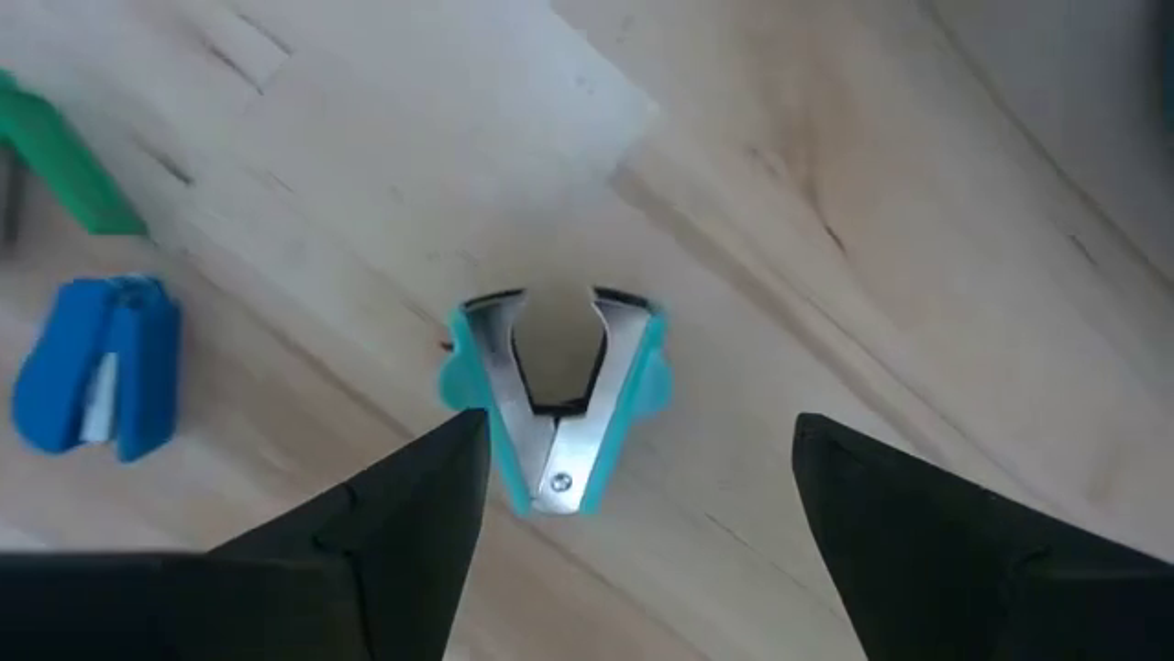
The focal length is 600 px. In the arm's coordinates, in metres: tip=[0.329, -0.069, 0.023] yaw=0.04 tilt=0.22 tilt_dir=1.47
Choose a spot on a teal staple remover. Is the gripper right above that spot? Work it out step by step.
Teal staple remover: pixel (575, 448)
Where the gripper would land: (636, 409)
Gap right in the picture: about -0.012 m
Gap up in the picture: about -0.011 m
Picture right, in the arm's axes = (cos(yaw), sin(yaw)) = (cos(0.04), sin(0.04)) = (0.999, 0.040)
Picture up, in the arm's axes = (-sin(yaw), cos(yaw)) = (-0.040, 0.999)
Move = gap right * picture right + gap up * picture up = -0.012 * (0.999, 0.040) + (-0.011) * (-0.040, 0.999) = (-0.012, -0.011) m
New position = tip + move = (0.329, -0.069) + (-0.012, -0.011) = (0.317, -0.080) m
Length of the move = sqrt((-0.012)^2 + (-0.011)^2) = 0.016 m
Lined up (within 0.02 m)? 0.016 < 0.02, so yes
